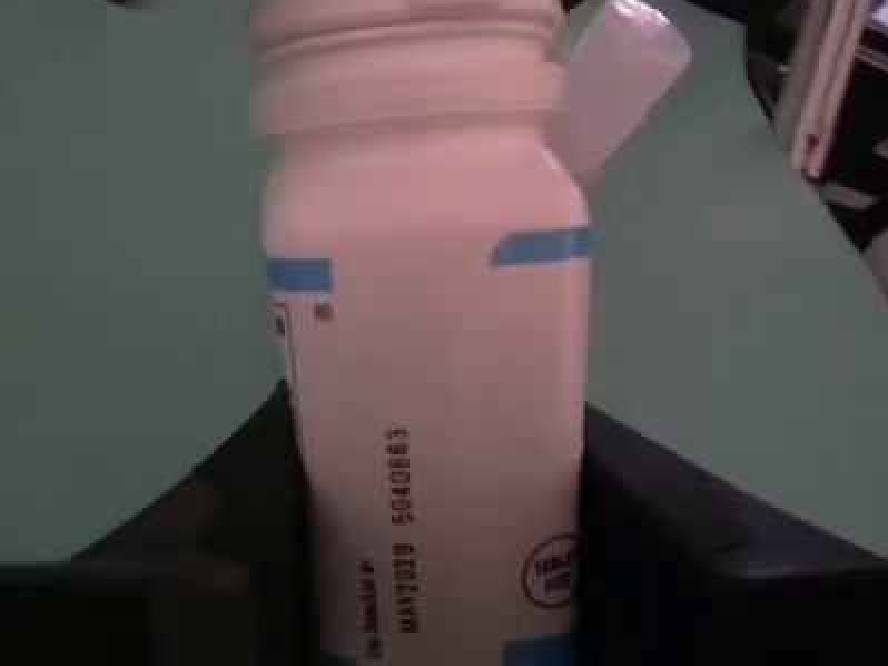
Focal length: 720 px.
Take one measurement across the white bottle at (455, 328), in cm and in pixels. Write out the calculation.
Actual span ≈ 3.2 cm
Edge pixels: (281, 341), (585, 319)
Span in pixels = sqrt((585 - 281)^2 + (341 - 319)^2) = 305 px
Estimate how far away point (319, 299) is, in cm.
7.3
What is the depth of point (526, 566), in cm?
7.6
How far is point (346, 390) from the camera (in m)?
0.07
